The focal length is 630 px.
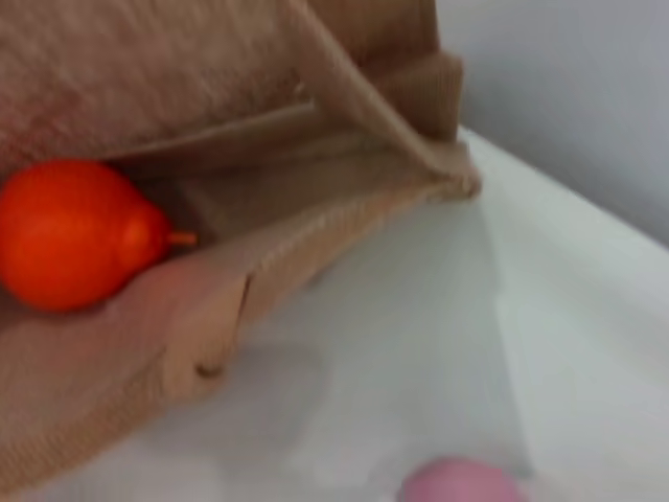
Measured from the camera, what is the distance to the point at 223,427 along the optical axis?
0.301 metres

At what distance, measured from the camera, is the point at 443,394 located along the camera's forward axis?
0.994ft

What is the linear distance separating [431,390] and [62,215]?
19.4 cm

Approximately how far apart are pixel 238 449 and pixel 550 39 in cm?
27.9

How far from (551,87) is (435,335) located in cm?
17.3

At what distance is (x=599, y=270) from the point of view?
345 millimetres

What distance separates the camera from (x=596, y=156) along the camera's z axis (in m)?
0.386

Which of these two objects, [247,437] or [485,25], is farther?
[485,25]

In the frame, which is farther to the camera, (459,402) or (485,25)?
(485,25)

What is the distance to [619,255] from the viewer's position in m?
0.351

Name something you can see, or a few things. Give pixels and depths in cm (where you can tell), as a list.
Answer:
- orange [68,235]: 30.1 cm
- bag [158,63]

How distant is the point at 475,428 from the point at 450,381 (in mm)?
26

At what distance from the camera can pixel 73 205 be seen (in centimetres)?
30.4

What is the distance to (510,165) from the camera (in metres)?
0.402

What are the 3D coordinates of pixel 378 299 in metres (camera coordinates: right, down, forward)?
(0.020, 0.026, 0.341)

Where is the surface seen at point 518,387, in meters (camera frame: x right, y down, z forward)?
(0.084, 0.064, 0.303)

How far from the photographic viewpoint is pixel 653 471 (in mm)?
275

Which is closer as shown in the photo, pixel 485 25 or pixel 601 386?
pixel 601 386
